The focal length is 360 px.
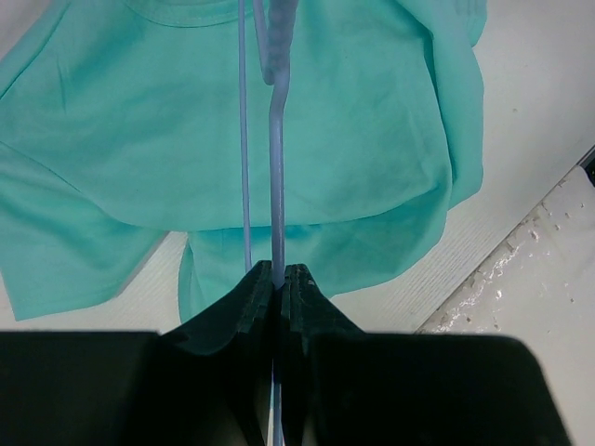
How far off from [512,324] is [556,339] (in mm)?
67

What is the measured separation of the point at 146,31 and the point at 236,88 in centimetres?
7.3

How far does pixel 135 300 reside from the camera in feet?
0.931

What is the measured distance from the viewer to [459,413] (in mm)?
29

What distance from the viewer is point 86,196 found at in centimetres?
23.6

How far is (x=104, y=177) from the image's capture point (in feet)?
0.787

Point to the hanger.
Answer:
(276, 158)

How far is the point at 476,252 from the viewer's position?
1.173 feet

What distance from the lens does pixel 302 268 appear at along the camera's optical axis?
130 millimetres

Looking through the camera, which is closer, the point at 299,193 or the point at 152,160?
the point at 152,160

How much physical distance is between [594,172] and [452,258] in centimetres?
18.9

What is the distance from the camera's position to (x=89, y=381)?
0.103 feet

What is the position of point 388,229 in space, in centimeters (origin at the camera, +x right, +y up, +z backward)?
(7.7, -0.1, -29.7)

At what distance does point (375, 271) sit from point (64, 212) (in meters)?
0.234

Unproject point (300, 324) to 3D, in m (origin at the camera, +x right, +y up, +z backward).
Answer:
(0.002, -0.022, -0.081)

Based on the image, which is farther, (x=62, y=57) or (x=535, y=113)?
(x=535, y=113)

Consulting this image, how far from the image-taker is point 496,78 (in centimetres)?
33.7
